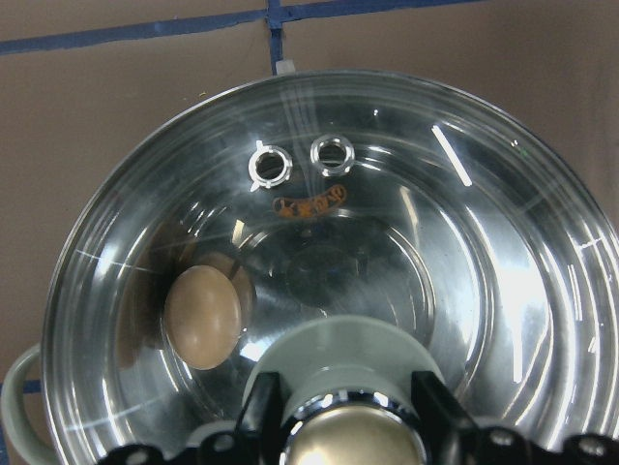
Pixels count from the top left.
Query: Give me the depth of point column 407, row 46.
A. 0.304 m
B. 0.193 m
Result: A. 0.304 m
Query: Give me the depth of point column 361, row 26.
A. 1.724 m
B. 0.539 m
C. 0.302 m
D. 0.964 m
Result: C. 0.302 m
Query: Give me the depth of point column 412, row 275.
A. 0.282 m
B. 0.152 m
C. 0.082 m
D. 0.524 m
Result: A. 0.282 m
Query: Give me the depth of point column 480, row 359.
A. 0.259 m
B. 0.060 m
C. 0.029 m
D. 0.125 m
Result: A. 0.259 m
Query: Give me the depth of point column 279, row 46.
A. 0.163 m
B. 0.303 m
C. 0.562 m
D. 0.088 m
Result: B. 0.303 m
